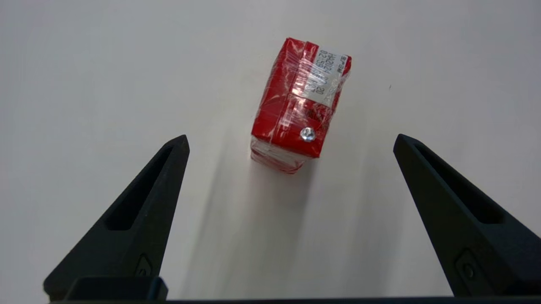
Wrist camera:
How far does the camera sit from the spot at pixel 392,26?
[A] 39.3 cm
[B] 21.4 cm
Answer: [B] 21.4 cm
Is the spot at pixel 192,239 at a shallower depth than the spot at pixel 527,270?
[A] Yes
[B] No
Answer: [B] No
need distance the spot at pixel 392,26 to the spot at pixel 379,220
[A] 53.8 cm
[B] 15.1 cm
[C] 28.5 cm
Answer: [B] 15.1 cm
